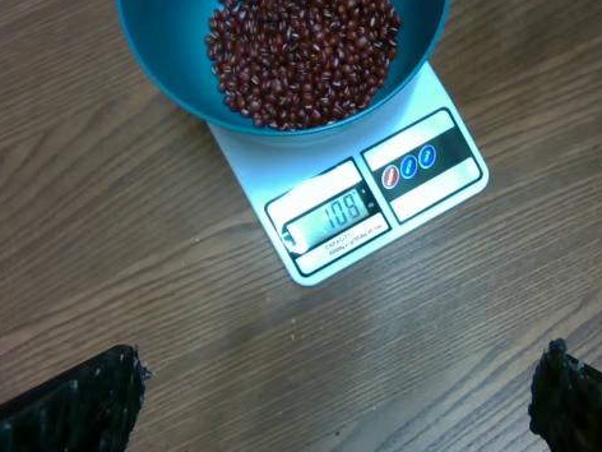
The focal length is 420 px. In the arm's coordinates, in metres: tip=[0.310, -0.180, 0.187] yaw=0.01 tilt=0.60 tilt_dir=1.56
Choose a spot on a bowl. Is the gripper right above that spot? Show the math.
Bowl: pixel (162, 17)
Spot straight below the gripper: (340, 311)
Error right in the image: about -0.101 m
Error up in the image: about 0.166 m
Image right, in the arm's axes = (cos(yaw), sin(yaw)) = (cos(0.01), sin(0.01)) = (1.000, 0.010)
Image up, in the arm's axes = (-sin(yaw), cos(yaw)) = (-0.010, 1.000)
Move = error right * image right + error up * image up = -0.101 * (1.000, 0.010) + 0.166 * (-0.010, 1.000) = (-0.103, 0.165) m
New position = tip + move = (0.310, -0.180) + (-0.103, 0.165) = (0.207, -0.015) m
Distance to move = sqrt((-0.103)^2 + 0.165^2) = 0.195 m
Lined up (within 0.02 m)? 0.195 >= 0.02, so no
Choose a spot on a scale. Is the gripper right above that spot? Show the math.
Scale: pixel (350, 184)
Spot straight below the gripper: (340, 311)
Error right in the image: about 0.006 m
Error up in the image: about 0.084 m
Image right, in the arm's axes = (cos(yaw), sin(yaw)) = (cos(0.01), sin(0.01)) = (1.000, 0.010)
Image up, in the arm's axes = (-sin(yaw), cos(yaw)) = (-0.010, 1.000)
Move = error right * image right + error up * image up = 0.006 * (1.000, 0.010) + 0.084 * (-0.010, 1.000) = (0.005, 0.084) m
New position = tip + move = (0.310, -0.180) + (0.005, 0.084) = (0.315, -0.096) m
Distance to move = sqrt(0.005^2 + 0.084^2) = 0.084 m
Lined up (within 0.02 m)? 0.084 >= 0.02, so no
